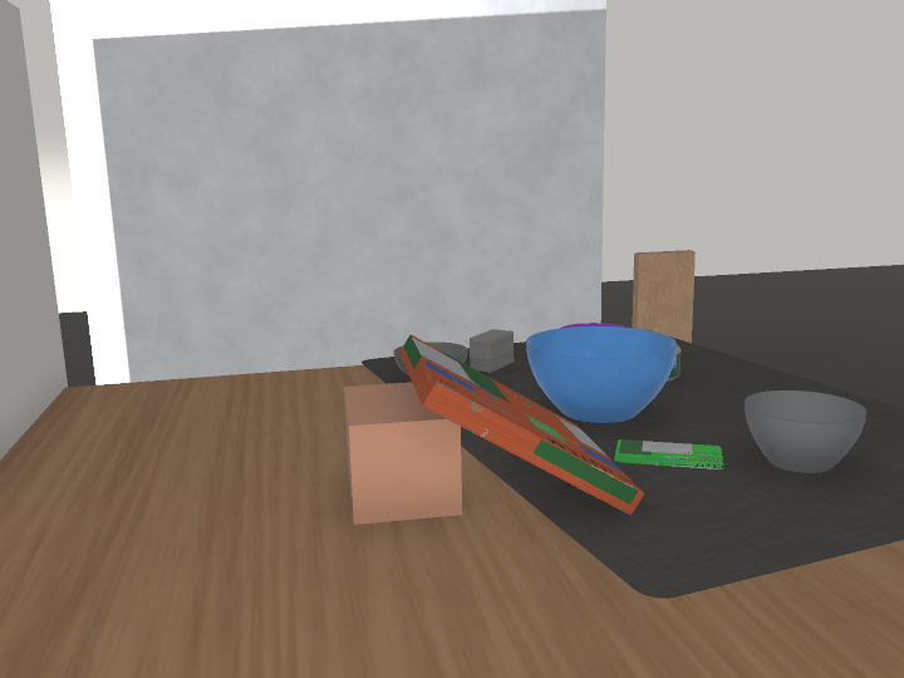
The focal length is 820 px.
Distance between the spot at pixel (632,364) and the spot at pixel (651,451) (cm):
7.9 cm
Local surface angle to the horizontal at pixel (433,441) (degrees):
90 deg
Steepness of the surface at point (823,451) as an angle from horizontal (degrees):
65 deg
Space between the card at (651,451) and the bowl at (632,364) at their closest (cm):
3.7 cm
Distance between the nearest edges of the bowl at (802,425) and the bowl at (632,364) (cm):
8.5 cm
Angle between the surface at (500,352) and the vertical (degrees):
0 deg
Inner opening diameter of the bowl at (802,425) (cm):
8.7 cm
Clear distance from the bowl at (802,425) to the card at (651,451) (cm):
2.9 cm
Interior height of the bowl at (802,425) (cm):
4.5 cm
